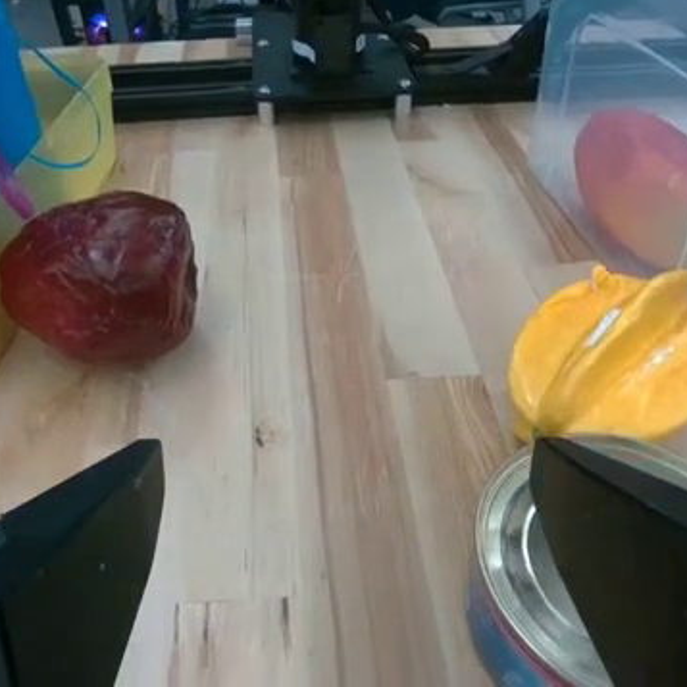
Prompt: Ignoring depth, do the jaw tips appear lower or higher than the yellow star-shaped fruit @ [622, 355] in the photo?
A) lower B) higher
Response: A

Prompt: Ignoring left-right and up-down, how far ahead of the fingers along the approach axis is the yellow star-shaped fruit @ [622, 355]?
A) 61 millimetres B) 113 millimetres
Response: B

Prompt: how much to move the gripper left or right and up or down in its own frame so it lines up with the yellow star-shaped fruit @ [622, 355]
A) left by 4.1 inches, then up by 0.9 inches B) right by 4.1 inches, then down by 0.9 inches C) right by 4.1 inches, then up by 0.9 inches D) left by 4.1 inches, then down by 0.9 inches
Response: B

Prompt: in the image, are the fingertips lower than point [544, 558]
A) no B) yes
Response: A

